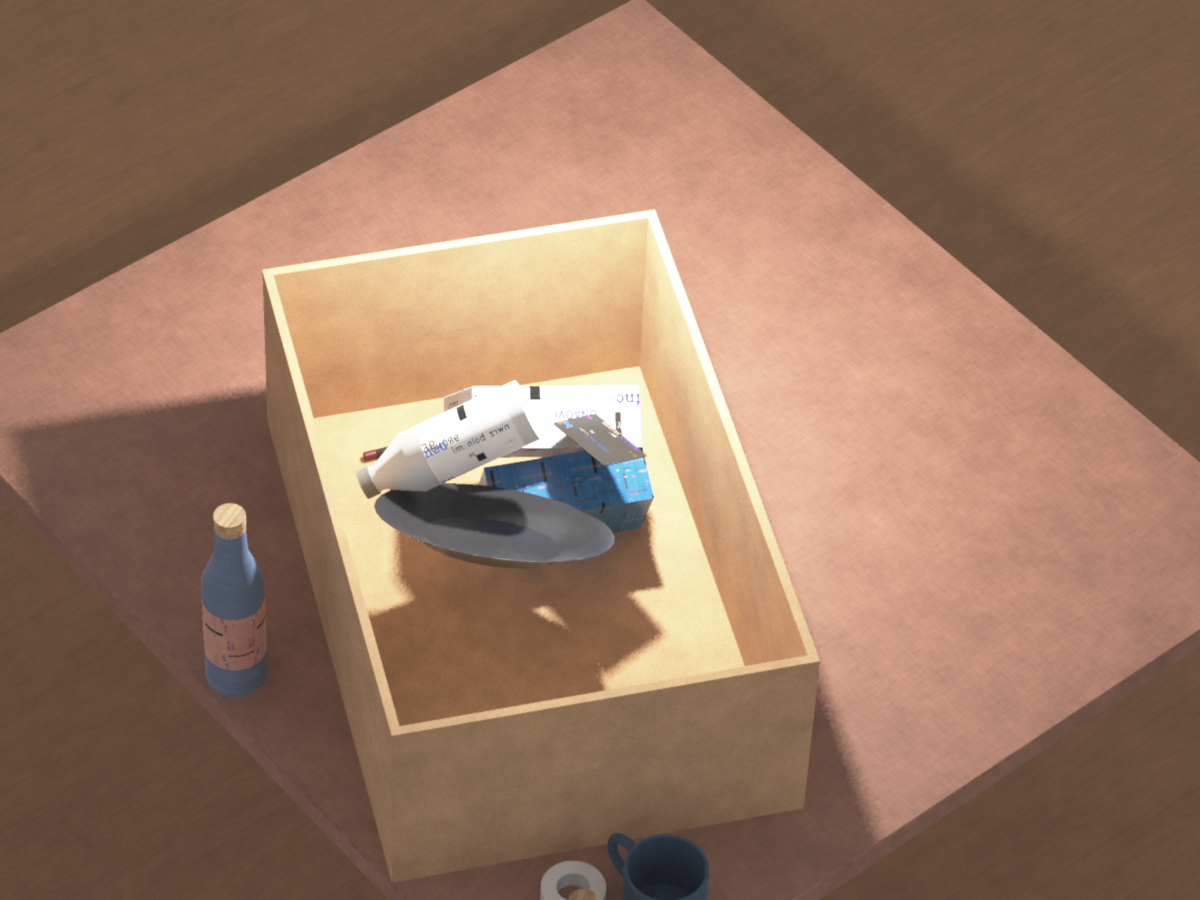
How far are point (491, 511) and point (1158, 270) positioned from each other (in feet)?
5.703

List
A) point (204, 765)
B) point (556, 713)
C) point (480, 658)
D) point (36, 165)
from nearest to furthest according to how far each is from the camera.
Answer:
point (556, 713)
point (480, 658)
point (204, 765)
point (36, 165)

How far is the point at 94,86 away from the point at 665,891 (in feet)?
7.125

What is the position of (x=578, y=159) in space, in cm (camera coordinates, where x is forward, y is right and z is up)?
(470.4, -2.3, 31.6)

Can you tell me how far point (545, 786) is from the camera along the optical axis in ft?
13.090

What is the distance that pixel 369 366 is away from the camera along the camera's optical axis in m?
4.393

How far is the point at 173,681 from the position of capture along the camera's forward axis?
517.5 cm

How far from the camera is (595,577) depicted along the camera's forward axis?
169.20 inches

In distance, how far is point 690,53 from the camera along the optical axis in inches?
189.93

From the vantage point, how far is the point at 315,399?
4409 millimetres

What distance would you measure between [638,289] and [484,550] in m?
0.430

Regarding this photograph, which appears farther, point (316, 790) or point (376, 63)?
point (376, 63)

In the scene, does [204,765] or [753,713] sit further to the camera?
[204,765]

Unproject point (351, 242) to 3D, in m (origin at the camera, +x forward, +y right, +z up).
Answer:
(4.606, -0.265, 0.221)

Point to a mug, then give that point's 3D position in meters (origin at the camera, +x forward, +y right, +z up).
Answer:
(660, 868), at (4.027, 0.056, -0.390)

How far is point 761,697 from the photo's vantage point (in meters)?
3.972

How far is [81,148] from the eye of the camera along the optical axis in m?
5.785

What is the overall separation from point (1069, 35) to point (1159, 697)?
118.0 cm

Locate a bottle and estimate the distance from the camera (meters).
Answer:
[454, 443], 4.141 meters
